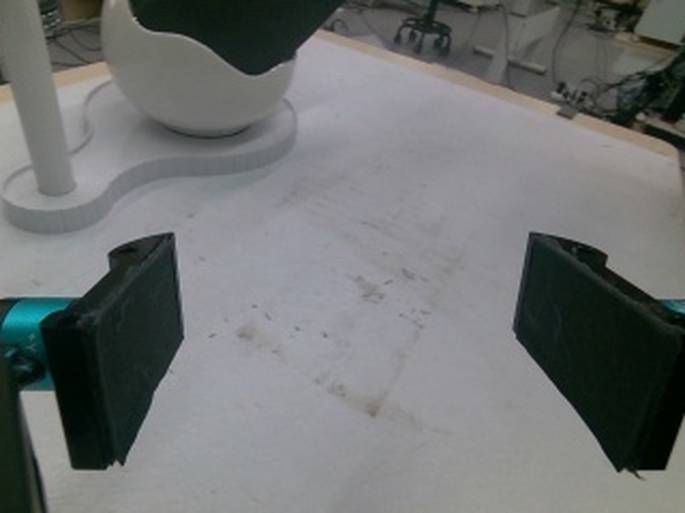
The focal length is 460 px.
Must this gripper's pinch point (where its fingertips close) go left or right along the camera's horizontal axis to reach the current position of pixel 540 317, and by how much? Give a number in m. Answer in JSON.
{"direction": "right", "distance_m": 0.042}

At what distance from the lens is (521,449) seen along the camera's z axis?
0.665ft

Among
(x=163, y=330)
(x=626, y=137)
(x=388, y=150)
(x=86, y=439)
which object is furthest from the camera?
(x=626, y=137)

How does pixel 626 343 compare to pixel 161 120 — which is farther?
pixel 161 120

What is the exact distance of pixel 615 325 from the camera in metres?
0.083

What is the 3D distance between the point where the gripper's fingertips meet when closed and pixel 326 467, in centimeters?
9.9

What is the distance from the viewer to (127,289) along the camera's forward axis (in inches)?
3.00

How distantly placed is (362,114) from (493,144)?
132 millimetres

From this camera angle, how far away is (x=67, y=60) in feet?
6.087

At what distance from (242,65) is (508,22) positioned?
3.113m

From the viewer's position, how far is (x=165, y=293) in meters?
0.094

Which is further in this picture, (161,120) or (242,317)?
(161,120)

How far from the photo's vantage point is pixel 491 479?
0.189 m

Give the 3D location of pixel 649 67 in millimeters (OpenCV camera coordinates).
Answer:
(1991, -1235, 3155)

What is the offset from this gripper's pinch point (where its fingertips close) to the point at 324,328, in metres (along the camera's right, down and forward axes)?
(-0.011, 0.030, 0.120)

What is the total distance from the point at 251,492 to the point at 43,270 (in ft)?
0.504

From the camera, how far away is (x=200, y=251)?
259mm

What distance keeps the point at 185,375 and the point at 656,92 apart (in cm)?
327.7

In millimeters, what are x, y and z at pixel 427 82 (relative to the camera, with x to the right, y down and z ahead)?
(103, -216, 581)

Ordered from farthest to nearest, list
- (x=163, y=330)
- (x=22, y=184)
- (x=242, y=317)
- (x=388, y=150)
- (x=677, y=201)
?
1. (x=677, y=201)
2. (x=388, y=150)
3. (x=22, y=184)
4. (x=242, y=317)
5. (x=163, y=330)

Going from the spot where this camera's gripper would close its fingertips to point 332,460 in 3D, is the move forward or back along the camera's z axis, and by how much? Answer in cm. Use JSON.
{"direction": "forward", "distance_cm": 6.7}

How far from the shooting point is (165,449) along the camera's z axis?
0.168 meters

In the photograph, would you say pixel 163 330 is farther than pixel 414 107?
No

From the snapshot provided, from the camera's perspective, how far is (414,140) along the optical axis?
0.441 m

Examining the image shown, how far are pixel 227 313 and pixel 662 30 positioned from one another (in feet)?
13.600

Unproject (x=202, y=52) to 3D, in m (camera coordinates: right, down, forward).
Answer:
(-0.085, -0.124, 0.272)

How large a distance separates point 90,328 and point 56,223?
8.65 inches
